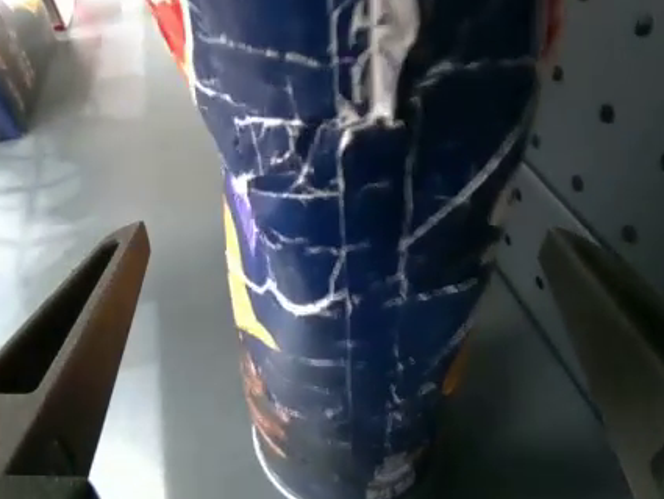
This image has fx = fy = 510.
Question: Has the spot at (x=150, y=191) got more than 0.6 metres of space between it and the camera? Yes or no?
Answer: no

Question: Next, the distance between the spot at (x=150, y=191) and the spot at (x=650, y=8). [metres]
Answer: 0.257

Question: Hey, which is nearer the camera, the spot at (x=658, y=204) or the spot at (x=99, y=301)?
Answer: spot at (x=99, y=301)

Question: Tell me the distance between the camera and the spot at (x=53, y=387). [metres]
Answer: 0.076

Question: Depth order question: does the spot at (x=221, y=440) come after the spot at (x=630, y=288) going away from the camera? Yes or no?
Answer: yes

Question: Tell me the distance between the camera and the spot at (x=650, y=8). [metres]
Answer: 0.128

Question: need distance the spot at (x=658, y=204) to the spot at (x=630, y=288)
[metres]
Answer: 0.056

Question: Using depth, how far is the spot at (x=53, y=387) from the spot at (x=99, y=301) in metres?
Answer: 0.020

